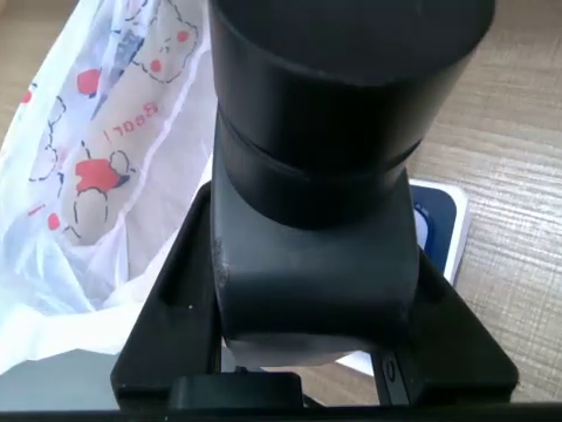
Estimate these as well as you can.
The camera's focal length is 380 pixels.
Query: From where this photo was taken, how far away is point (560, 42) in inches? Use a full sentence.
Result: Along the camera's viewing axis, point (560, 42) is 10.5 inches out.
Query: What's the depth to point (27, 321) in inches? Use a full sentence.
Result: In this image, the depth of point (27, 321) is roughly 8.4 inches.
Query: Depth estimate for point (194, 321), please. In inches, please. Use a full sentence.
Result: The distance between the lens and point (194, 321) is 3.1 inches.
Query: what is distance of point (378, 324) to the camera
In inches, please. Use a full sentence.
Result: Point (378, 324) appears at a camera distance of 3.0 inches.
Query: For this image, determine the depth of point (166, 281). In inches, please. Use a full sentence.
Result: The camera's distance to point (166, 281) comes out to 3.3 inches.
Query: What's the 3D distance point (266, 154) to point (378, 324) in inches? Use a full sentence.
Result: Going straight from point (266, 154) to point (378, 324) covers 1.6 inches.
